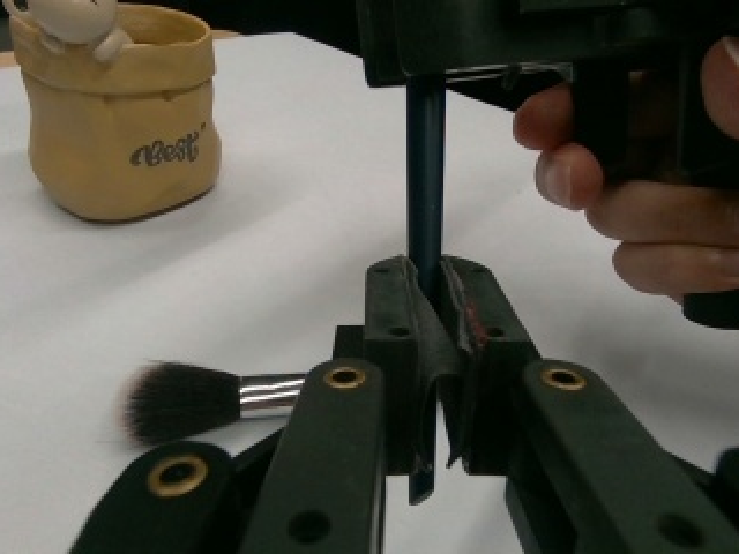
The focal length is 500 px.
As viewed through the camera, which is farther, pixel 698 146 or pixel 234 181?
pixel 234 181

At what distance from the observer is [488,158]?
0.36 meters

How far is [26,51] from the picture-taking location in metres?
0.19

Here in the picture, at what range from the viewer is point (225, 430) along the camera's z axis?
15.7 cm

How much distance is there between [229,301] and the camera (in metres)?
0.20

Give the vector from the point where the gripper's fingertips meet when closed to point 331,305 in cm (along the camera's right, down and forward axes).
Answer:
(-2.7, 0.5, 9.9)

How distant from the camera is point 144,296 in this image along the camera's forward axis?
199mm

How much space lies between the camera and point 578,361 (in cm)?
20.8

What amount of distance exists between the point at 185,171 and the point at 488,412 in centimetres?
20.3

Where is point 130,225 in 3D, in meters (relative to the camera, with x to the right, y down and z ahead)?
(-0.111, -0.024, 0.234)

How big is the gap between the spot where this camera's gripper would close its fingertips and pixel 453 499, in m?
0.07

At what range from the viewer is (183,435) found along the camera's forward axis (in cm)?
14.8

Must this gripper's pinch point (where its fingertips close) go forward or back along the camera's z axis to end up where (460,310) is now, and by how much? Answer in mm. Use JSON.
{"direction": "back", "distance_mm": 25}

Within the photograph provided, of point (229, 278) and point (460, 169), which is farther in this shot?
point (460, 169)

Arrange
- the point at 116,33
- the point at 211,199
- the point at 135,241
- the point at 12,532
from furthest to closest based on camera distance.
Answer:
the point at 211,199 → the point at 135,241 → the point at 116,33 → the point at 12,532

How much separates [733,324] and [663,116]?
0.07 metres

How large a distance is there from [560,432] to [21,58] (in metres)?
0.23

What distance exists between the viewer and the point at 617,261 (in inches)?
6.45

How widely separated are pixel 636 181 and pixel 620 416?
0.363ft

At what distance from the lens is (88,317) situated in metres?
0.19

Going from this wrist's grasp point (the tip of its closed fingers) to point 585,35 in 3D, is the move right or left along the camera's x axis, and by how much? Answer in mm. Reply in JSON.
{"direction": "right", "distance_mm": 37}

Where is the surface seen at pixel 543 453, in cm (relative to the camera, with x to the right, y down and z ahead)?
(2.2, 2.3, 6.4)

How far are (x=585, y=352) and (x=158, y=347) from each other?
171 mm

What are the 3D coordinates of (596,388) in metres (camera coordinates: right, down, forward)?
(0.032, 0.016, 0.070)

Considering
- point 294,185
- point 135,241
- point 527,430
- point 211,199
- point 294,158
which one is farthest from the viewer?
point 294,158

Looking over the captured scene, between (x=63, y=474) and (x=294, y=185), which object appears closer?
(x=63, y=474)

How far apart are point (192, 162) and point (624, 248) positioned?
18.9 centimetres
